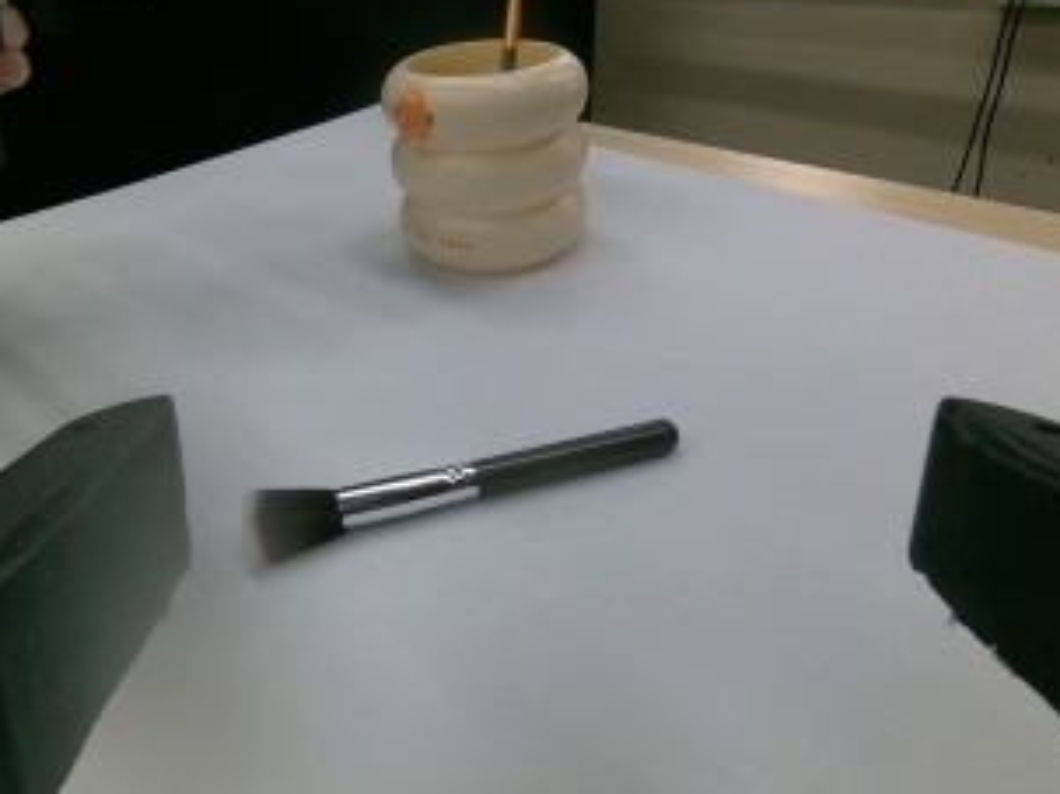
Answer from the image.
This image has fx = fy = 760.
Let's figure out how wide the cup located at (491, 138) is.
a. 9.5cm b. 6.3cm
a.
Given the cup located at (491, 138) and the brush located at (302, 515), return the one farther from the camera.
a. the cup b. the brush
a.
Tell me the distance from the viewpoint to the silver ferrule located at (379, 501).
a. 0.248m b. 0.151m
a.
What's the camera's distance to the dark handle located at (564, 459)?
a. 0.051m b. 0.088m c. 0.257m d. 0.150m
c.
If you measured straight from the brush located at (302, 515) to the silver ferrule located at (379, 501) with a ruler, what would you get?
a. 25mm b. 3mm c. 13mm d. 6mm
a.
